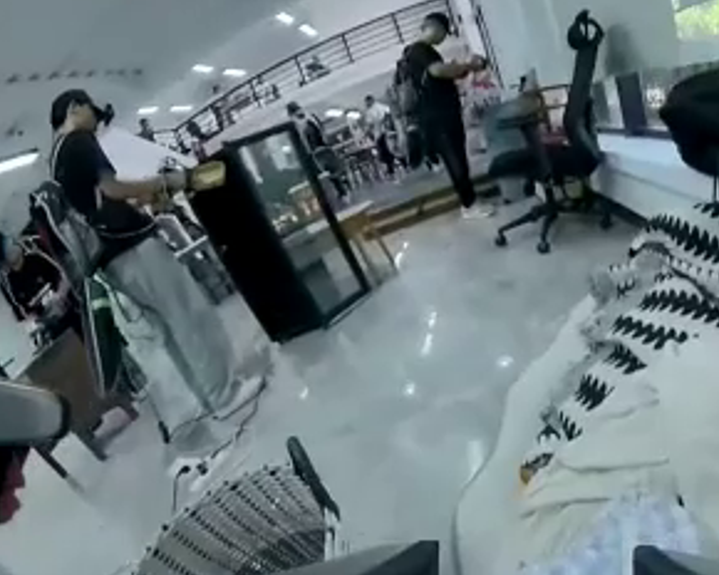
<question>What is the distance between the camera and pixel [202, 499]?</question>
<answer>0.520 m</answer>
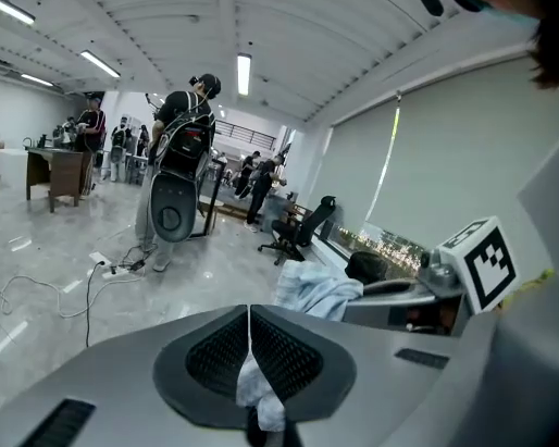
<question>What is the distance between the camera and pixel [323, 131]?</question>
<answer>3.200 m</answer>
